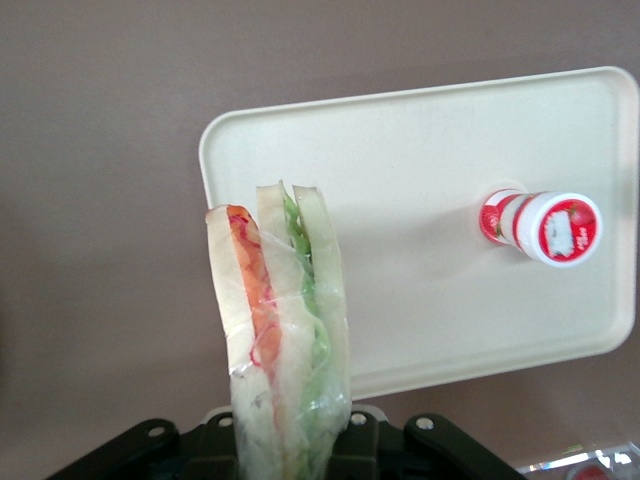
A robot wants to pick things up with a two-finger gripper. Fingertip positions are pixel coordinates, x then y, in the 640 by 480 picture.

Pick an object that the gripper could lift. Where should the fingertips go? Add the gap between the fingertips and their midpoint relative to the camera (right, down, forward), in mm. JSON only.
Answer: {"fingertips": [[526, 270], [553, 177]], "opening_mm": 74, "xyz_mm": [168, -16, 299]}

